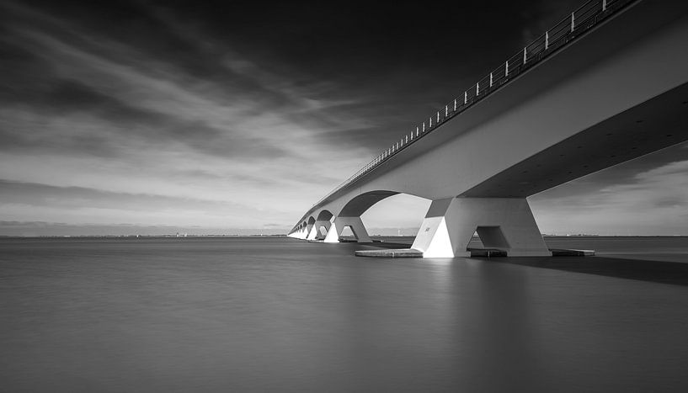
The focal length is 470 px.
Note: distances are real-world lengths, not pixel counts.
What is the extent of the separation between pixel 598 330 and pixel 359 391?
6.29m

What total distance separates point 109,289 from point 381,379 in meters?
15.1

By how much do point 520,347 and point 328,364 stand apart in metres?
3.35

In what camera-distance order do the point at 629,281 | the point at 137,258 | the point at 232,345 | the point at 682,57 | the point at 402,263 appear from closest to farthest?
the point at 232,345, the point at 682,57, the point at 629,281, the point at 402,263, the point at 137,258

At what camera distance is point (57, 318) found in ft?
37.6

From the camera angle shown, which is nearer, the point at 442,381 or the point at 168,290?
the point at 442,381

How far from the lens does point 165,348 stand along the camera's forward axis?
8.16 meters

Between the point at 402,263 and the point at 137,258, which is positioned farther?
the point at 137,258

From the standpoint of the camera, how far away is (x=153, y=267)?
3038 centimetres

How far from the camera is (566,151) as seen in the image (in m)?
24.0

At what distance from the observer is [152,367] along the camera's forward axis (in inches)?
273

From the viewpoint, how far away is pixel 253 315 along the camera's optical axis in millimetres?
11625

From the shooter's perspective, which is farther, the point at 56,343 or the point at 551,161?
the point at 551,161

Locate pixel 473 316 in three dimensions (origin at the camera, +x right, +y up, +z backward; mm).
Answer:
(3097, -2875, -11148)

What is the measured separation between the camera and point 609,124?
63.2 feet

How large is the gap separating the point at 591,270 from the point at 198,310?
21.8m

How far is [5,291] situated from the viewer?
56.4ft

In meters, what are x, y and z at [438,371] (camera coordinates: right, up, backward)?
(1.34, -2.48, -6.62)

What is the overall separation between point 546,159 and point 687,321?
16110mm

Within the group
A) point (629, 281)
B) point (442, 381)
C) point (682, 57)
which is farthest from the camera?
point (629, 281)

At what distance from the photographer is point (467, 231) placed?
3494 centimetres

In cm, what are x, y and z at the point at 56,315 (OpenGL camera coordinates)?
(-737, -304, -1195)

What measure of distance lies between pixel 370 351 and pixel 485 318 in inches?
165
